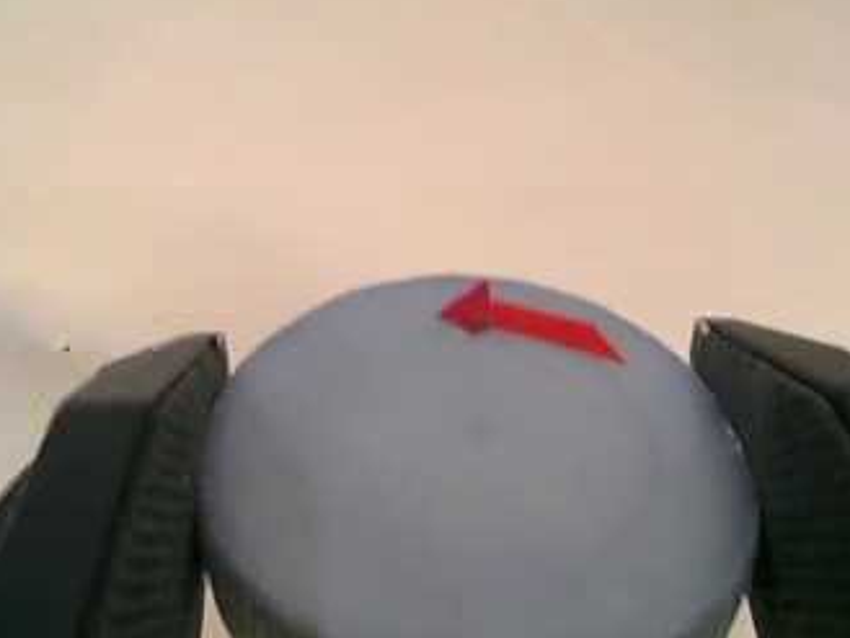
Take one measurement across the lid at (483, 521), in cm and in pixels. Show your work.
Real size ≈ 4.4 cm
Edge pixels: (203, 492), (753, 550)
Apparent size = √((753 − 203)² + (550 − 492)²) = 553 px
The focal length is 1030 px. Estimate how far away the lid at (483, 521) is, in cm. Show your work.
Depth = focal length × real size ÷ apparent size = 1030 × 4.4 ÷ 553 = 8.2 cm
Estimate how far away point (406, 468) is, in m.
0.08
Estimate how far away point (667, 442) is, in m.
0.08
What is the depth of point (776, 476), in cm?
8.1
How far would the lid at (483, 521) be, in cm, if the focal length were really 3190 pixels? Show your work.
Depth = focal length × real size ÷ apparent size = 3190 × 4.4 ÷ 553 = 25.4 cm
